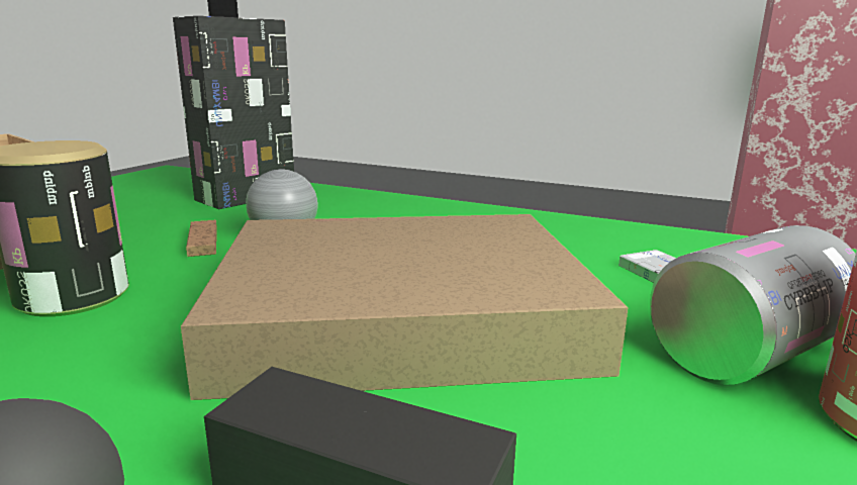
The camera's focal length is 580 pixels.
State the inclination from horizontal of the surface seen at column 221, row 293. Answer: 0°.
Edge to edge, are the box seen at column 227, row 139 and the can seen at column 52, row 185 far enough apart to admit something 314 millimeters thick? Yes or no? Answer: No.
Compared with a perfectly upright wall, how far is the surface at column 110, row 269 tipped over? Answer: 0°.
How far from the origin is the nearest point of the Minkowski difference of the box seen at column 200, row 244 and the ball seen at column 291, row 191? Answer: 34 millimeters.
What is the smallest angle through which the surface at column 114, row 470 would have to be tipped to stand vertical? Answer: 13°.
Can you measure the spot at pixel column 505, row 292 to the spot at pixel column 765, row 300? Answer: 131 millimeters.
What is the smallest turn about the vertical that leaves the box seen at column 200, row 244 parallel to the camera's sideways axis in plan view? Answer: 71°.
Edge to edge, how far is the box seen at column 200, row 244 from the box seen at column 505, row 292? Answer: 58 millimeters.
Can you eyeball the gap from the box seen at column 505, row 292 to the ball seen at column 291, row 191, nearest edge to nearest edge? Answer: 56 millimeters.
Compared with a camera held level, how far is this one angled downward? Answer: 18°.
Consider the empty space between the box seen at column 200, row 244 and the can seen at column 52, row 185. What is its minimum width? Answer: 64 millimeters.
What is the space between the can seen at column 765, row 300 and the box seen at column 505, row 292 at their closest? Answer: 26 millimeters.
